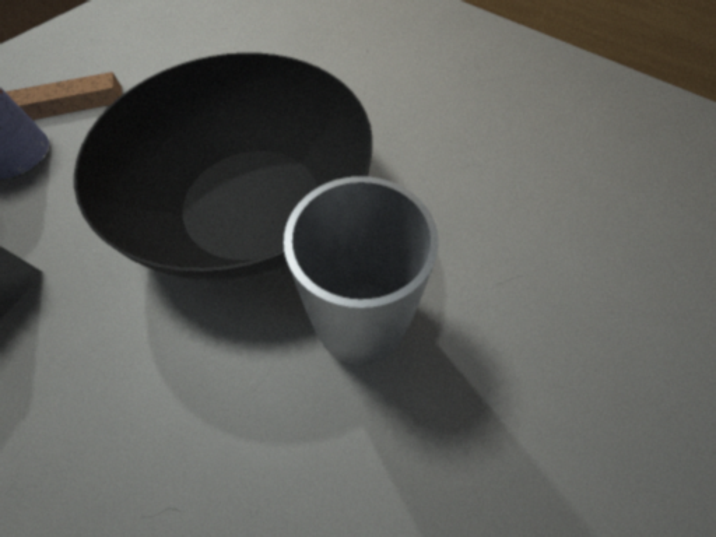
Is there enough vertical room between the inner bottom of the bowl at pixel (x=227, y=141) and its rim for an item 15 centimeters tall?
no
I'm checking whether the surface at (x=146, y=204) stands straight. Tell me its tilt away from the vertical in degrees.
roughly 43°
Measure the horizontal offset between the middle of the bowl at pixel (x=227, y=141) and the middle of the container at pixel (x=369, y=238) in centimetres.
roughly 16 centimeters
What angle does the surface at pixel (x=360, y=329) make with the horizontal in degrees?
roughly 90°
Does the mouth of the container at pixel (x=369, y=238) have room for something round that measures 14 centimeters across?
no
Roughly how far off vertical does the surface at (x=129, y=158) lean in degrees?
roughly 30°
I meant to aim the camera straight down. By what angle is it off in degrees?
roughly 28°
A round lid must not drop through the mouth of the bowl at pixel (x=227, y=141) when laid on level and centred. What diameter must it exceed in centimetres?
roughly 22 centimeters
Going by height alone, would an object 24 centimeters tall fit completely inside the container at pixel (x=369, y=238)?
no
